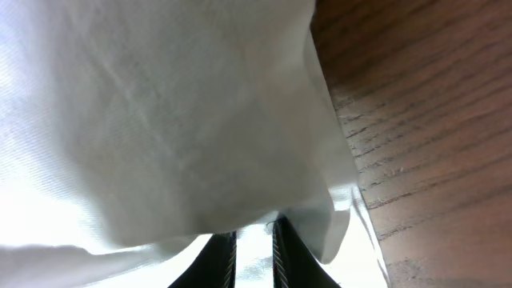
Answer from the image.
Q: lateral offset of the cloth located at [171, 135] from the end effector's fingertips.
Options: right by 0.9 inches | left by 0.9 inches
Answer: left by 0.9 inches
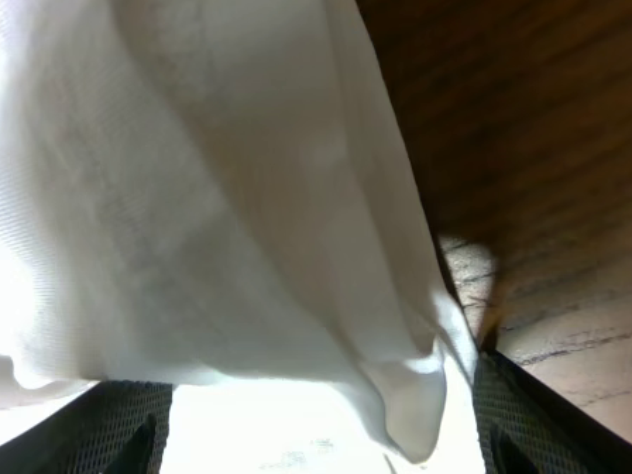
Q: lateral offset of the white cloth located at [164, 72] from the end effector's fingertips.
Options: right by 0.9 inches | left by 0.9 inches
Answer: left by 0.9 inches
